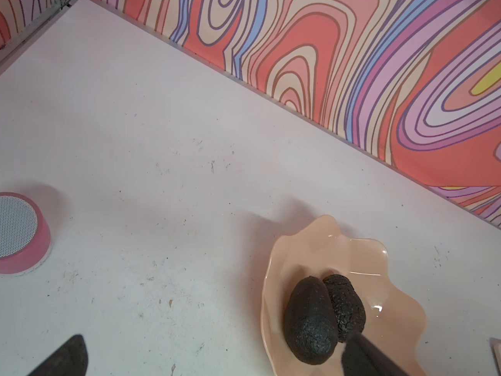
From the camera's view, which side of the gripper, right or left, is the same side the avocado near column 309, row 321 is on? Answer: right
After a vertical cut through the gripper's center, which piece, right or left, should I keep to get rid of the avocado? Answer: left
